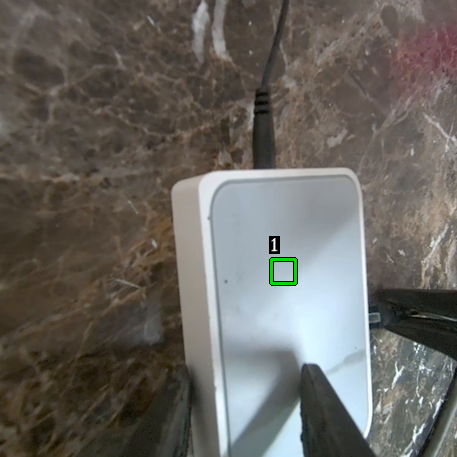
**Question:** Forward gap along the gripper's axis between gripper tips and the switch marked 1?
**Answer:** 1.3 centimeters

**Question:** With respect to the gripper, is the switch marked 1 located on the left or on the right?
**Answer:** right

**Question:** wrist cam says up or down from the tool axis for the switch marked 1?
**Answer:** up

